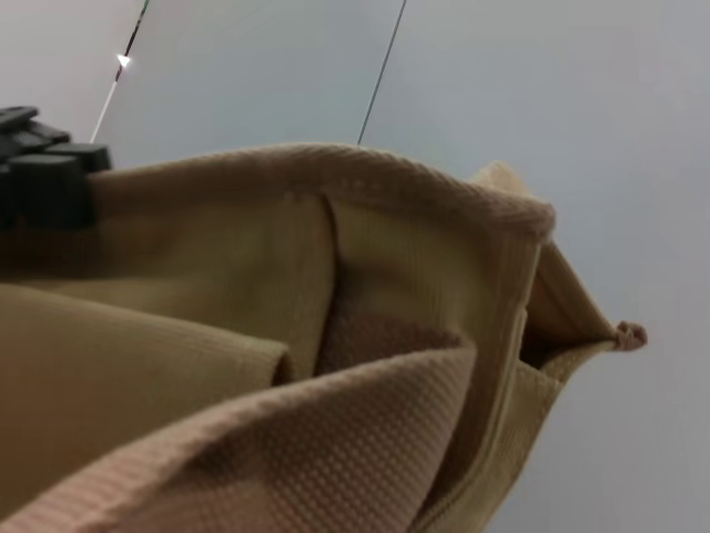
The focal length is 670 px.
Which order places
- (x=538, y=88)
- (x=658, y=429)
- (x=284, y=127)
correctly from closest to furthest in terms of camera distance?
(x=658, y=429)
(x=538, y=88)
(x=284, y=127)

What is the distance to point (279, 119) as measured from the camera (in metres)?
0.766

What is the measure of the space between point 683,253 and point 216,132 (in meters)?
0.530

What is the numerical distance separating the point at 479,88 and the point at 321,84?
18.9 centimetres

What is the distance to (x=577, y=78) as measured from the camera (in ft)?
1.993

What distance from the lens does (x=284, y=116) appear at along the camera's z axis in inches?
30.02

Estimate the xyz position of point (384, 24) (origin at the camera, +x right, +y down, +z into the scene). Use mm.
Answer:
(24, -263, 731)

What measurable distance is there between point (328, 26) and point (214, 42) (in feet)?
0.557

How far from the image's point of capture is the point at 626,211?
1.817 feet

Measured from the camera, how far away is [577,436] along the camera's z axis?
0.522 meters

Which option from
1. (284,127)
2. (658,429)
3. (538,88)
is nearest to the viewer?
(658,429)

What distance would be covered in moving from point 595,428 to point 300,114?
45.0 cm

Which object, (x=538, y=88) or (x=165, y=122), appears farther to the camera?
(x=165, y=122)

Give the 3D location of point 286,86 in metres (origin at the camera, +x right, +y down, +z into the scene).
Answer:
(-0.087, -0.209, 0.774)

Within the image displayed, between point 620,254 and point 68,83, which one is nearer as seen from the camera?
point 620,254

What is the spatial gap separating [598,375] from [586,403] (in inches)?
0.93

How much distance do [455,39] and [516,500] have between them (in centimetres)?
44.0

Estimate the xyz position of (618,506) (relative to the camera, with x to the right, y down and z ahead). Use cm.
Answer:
(18.6, 17.4, 49.4)

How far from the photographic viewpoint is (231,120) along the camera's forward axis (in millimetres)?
801

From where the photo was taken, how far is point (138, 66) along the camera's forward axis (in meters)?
0.911

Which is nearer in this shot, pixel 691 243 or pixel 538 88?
pixel 691 243

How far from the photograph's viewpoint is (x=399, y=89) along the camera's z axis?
0.698 meters

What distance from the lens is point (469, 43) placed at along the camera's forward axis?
672 mm
